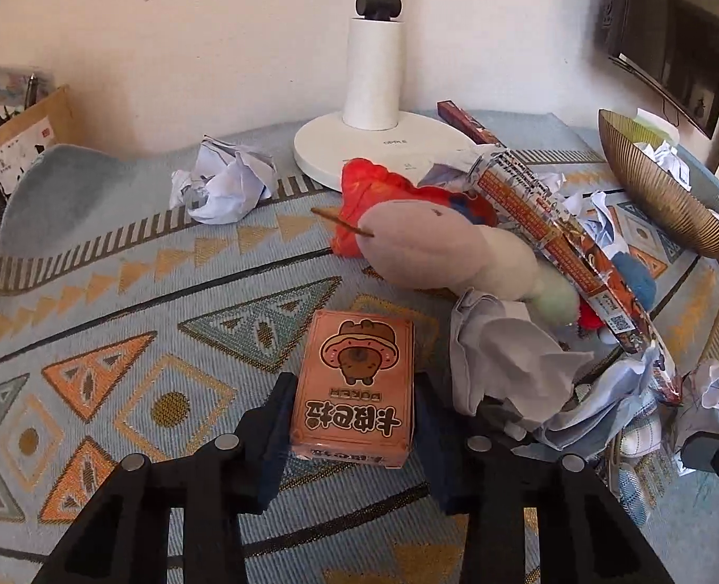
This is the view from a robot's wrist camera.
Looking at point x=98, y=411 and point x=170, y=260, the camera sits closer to point x=98, y=411.
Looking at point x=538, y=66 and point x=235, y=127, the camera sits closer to point x=235, y=127.
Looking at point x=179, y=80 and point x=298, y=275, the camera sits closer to point x=298, y=275.
